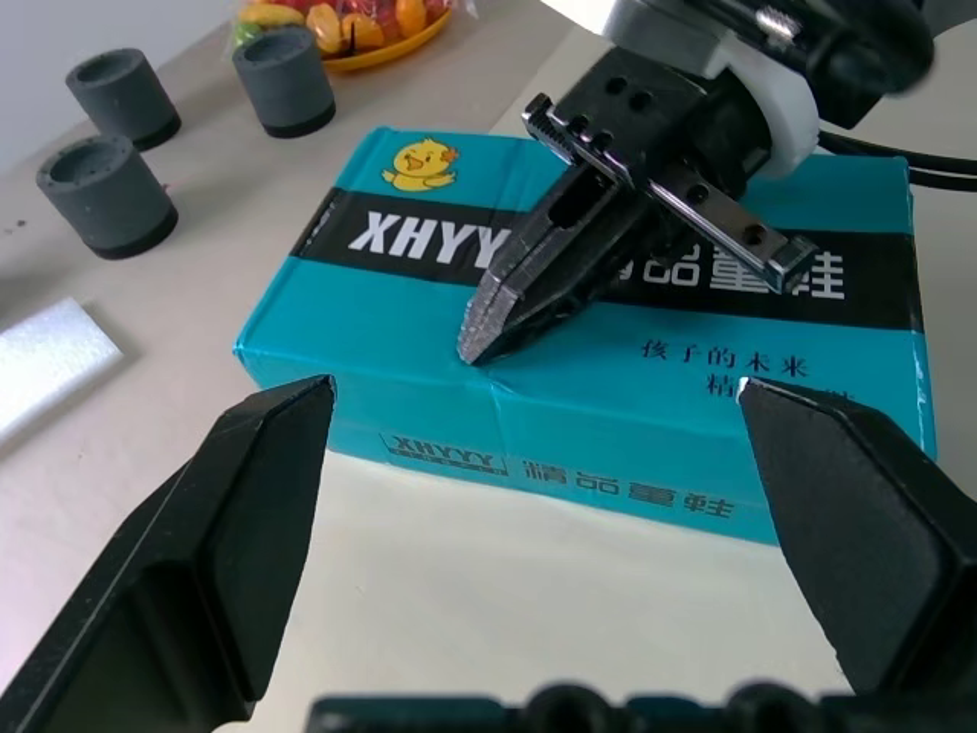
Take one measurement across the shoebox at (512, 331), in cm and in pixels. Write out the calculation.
Physical size ≈ 22.5 cm
Edge pixels: (251, 316), (926, 356)
Size in the image = sqrt((926 - 251)^2 + (356 - 316)^2) = 676 px
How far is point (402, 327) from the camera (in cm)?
21.1
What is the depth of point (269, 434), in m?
0.08
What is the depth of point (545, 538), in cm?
22.3
